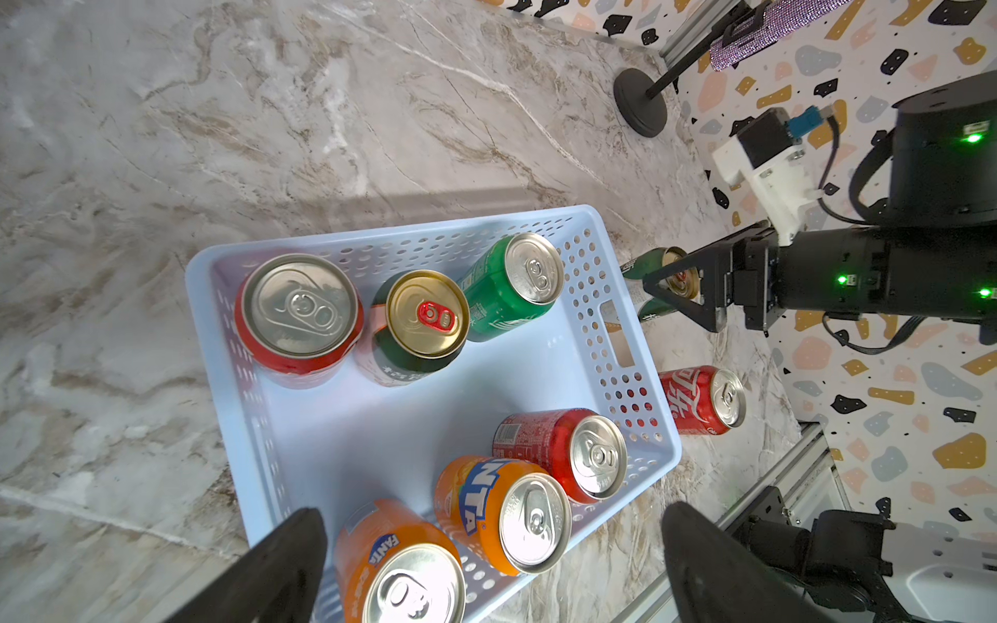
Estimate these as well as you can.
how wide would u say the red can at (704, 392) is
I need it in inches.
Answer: About 3.0 in, judging by the image.
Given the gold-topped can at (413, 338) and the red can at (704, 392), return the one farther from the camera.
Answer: The red can is farther.
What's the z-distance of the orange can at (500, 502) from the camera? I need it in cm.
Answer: The camera is 21.3 cm from the orange can at (500, 502).
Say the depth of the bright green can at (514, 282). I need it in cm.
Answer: Depth: 25.2 cm.
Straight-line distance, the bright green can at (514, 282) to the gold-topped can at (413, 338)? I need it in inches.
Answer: Around 3.3 in.
